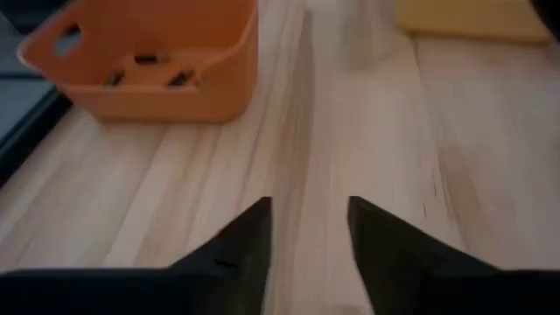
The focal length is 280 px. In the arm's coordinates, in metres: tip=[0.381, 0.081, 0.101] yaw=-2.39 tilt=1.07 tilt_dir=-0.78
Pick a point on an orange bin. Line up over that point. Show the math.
Orange bin: pixel (158, 64)
Where the gripper would land: (308, 289)
Gap right in the image ≈ -0.173 m
Gap up in the image ≈ 0.264 m
Image right, in the arm's axes = (cos(yaw), sin(yaw)) = (cos(-2.39), sin(-2.39)) = (-0.731, -0.683)
Image up, in the arm's axes = (-sin(yaw), cos(yaw)) = (0.683, -0.731)
Move = gap right * image right + gap up * image up = -0.173 * (-0.731, -0.683) + 0.264 * (0.683, -0.731) = (0.307, -0.075) m
New position = tip + move = (0.381, 0.081) + (0.307, -0.075) = (0.688, 0.006) m
Distance to move = sqrt(0.307^2 + (-0.075)^2) = 0.316 m
Lined up before the move (within 0.02 m)? 0.316 >= 0.02, so no
